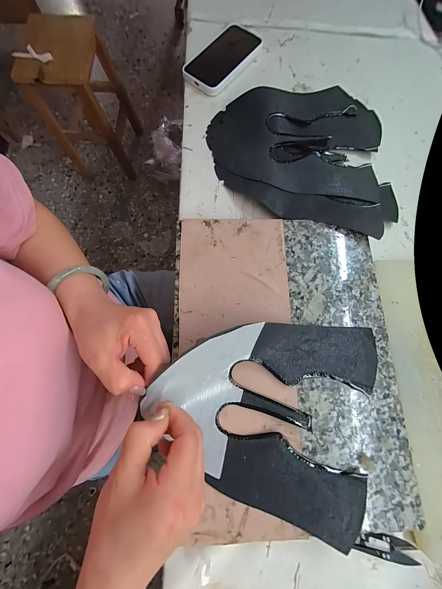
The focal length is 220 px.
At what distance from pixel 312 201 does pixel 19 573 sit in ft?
4.977

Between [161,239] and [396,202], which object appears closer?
[396,202]

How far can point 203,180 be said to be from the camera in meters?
0.360

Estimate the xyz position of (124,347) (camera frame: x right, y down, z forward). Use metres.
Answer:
(-0.093, 0.051, 0.208)

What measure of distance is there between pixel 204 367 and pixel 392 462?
0.799 ft

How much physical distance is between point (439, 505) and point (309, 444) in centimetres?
15.5

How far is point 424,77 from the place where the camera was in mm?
425

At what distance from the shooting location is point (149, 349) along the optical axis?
0.670 ft

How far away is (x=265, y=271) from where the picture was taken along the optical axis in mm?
298

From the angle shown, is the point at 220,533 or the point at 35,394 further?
the point at 220,533

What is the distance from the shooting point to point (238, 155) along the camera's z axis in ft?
1.204

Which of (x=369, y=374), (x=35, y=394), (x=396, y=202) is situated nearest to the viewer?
(x=35, y=394)

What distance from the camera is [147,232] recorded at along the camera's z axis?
3.613 feet

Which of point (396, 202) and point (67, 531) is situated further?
point (67, 531)

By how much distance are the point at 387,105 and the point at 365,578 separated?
71.3cm

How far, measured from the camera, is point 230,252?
0.998 ft

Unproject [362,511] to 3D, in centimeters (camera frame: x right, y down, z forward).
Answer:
(15.4, 23.6, 23.7)

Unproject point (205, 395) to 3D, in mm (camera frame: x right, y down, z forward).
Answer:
(-18, 114, 246)

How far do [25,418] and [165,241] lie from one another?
1.001 metres

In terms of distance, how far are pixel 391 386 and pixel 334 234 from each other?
0.212 m

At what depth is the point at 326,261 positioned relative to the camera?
0.307 metres

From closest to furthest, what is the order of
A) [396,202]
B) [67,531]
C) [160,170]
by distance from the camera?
[396,202]
[67,531]
[160,170]

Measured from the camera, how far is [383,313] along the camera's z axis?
292mm
